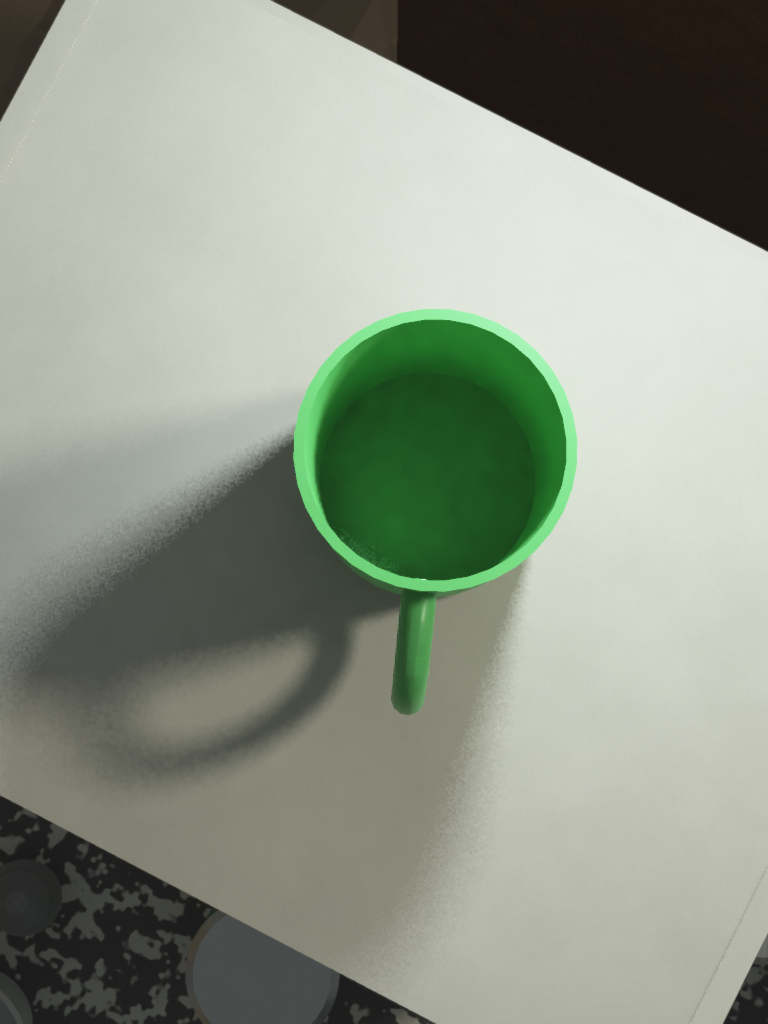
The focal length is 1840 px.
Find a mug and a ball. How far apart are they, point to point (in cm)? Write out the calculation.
Mug: pixel (433, 463), depth ≈ 61.8 cm
Ball: pixel (28, 897), depth ≈ 95.0 cm
Difference across the image ≈ 29.4 cm
Depth difference = 95.0 - 61.8 = 33.2 cm
Distance = √(difference across the image² + depth difference²) = √(29.4² + 33.2²) = 44.3 cm
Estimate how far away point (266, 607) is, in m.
0.619
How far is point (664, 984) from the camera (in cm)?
61.1
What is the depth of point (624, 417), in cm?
62.3
